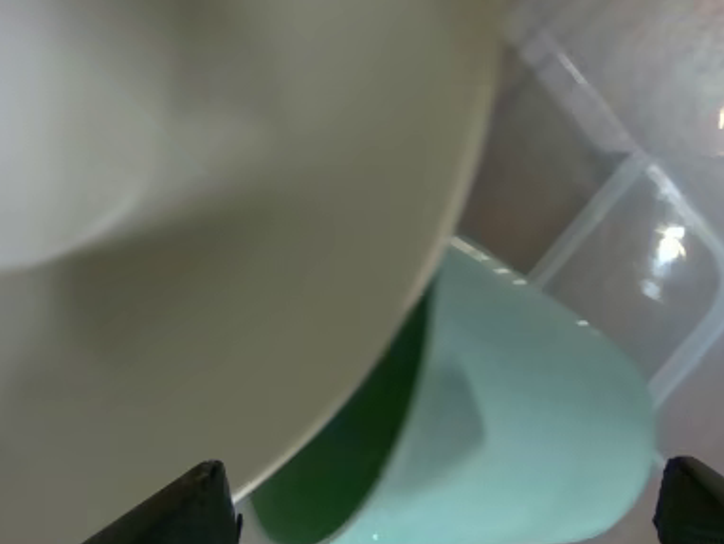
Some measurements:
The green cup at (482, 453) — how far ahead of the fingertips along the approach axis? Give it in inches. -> 0.8 in.
